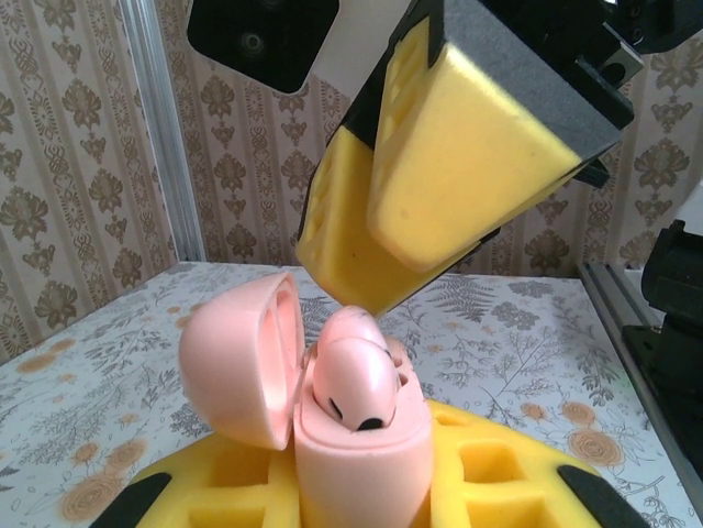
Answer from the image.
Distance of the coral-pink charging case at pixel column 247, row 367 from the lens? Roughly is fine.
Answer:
6 centimeters
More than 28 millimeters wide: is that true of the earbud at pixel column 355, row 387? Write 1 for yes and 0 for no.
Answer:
0
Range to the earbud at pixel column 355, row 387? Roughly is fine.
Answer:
6 centimeters
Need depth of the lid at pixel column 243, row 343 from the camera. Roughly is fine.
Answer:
6 centimeters
